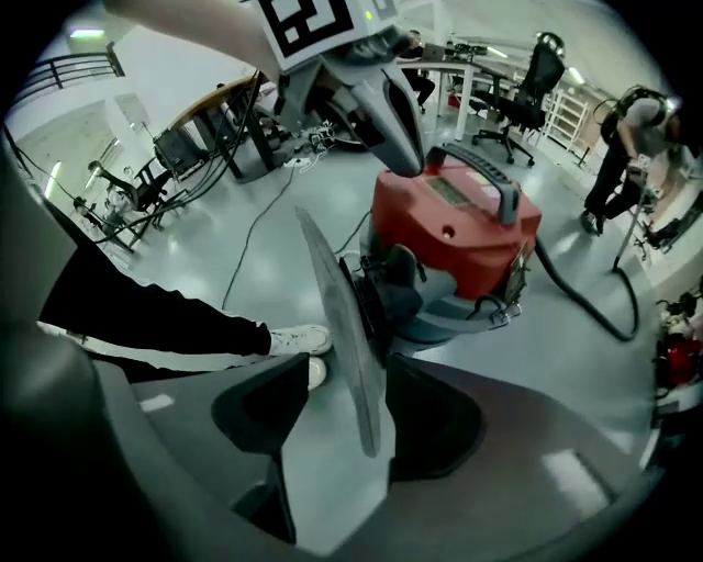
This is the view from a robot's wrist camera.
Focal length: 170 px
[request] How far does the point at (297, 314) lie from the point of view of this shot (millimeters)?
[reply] approximately 586 millimeters
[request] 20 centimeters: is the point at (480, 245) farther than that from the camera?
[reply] no
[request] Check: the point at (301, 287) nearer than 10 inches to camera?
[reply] no
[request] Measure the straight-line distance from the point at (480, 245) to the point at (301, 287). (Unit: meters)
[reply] approximately 0.601 meters
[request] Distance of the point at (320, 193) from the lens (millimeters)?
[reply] approximately 889 millimeters
